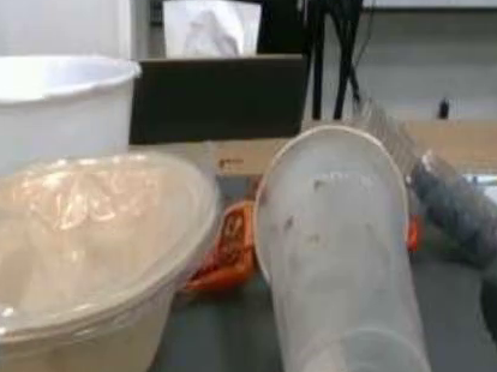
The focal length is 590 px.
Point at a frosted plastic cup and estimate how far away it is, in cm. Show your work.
Pixel: (331, 216)
Edge pixels: (275, 311), (413, 291)
Size in pixels = sqrt((413 - 275)^2 + (311 - 291)^2) = 139 px
Real size: about 5.9 cm
Distance = focal length * real size / size in pixels = 590 * 5.9 / 139 = 25.0 cm
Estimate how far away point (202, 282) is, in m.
0.367
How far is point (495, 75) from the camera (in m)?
2.792
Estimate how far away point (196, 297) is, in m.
0.377
